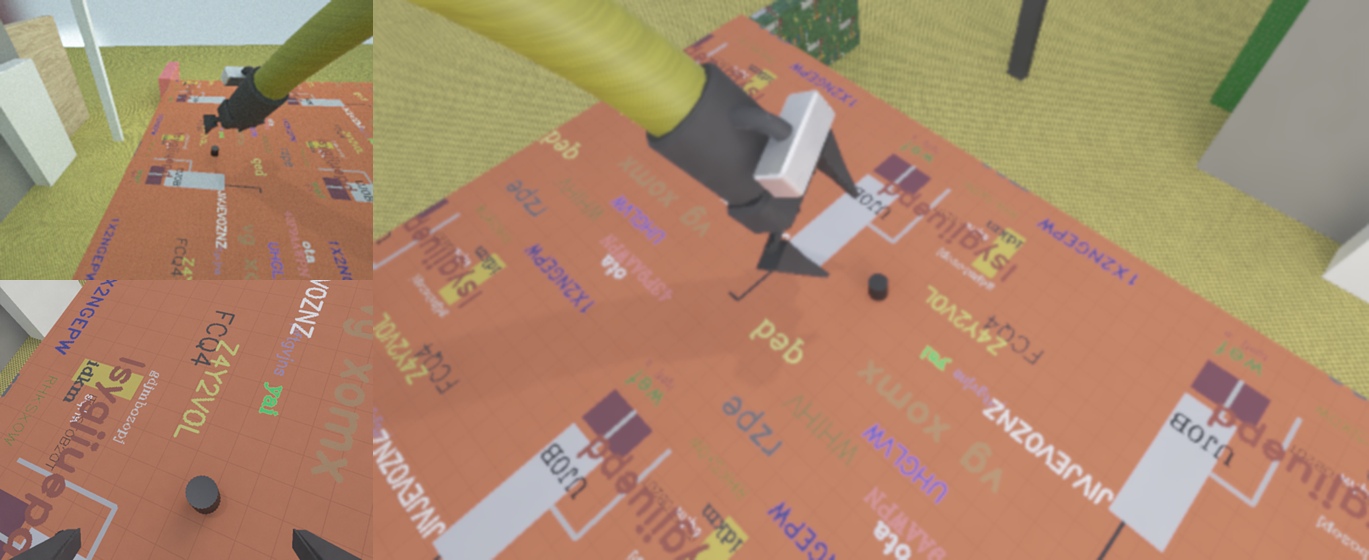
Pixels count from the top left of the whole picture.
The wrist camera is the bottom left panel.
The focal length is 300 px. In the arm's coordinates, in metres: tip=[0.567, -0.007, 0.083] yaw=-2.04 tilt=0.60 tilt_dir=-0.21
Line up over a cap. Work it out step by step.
Cap: pixel (202, 494)
Spot straight below the gripper: (211, 549)
Offset right in the picture ≈ -0.002 m
Offset up in the picture ≈ 0.028 m
Picture right, in the arm's axes = (cos(yaw), sin(yaw)) = (cos(-2.04), sin(-2.04)) = (-0.452, -0.892)
Picture up, in the arm's axes = (-sin(yaw), cos(yaw)) = (0.892, -0.452)
Move = offset right · picture right + offset up · picture up = -0.002 · (-0.452, -0.892) + 0.028 · (0.892, -0.452) = (0.026, -0.011) m
Goal = tip + move = (0.567, -0.007) + (0.026, -0.011) = (0.593, -0.018) m
Length of the move = √(0.026² + (-0.011)²) = 0.028 m
Lined up before the move (within 0.02 m)? 0.028 ≥ 0.02, so no
